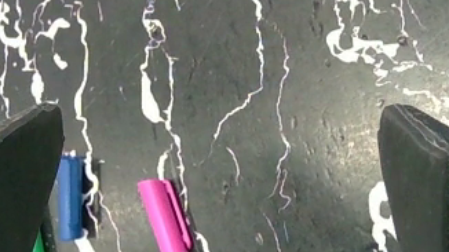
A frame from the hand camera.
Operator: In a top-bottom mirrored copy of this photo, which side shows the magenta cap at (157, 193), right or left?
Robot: left
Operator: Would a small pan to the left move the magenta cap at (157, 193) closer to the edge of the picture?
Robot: no
